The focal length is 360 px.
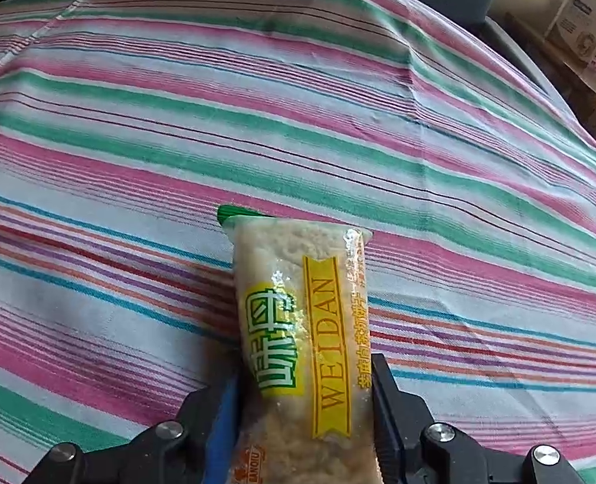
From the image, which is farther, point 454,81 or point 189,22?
point 454,81

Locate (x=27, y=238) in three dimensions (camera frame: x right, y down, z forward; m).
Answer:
(-0.118, -0.004, 0.126)

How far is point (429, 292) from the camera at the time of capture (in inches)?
6.26

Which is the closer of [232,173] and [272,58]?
[232,173]

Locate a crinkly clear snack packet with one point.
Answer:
[303,344]

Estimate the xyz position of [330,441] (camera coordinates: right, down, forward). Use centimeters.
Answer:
(0.9, 5.6, 9.0)

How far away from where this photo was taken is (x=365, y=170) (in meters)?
0.198

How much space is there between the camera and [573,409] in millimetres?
135

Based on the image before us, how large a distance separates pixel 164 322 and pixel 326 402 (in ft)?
0.214

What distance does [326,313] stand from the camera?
0.107m

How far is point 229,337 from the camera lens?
4.96 inches

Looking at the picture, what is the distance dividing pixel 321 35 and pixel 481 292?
0.787 ft

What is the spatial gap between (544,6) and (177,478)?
4.538 ft

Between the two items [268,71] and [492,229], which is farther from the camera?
[268,71]

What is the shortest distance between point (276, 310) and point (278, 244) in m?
0.023

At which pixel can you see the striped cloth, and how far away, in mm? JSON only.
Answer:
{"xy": [69, 185], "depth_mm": 147}

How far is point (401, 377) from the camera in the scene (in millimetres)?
132

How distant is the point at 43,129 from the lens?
0.164 metres

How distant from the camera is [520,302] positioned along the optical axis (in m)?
0.169
